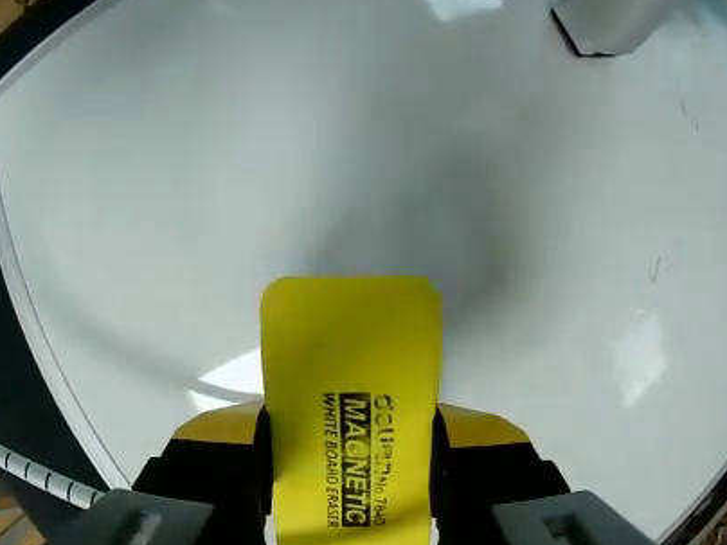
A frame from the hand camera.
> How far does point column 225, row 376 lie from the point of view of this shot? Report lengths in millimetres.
Close to 164 millimetres.
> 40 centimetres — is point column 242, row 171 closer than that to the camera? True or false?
true
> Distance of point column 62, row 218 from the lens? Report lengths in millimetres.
Point column 62, row 218 sits about 153 millimetres away.
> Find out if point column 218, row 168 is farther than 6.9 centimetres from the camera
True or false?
true
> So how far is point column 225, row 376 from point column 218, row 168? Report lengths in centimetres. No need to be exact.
About 10 centimetres apart.
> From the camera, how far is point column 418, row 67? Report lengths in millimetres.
Looks like 167 millimetres.
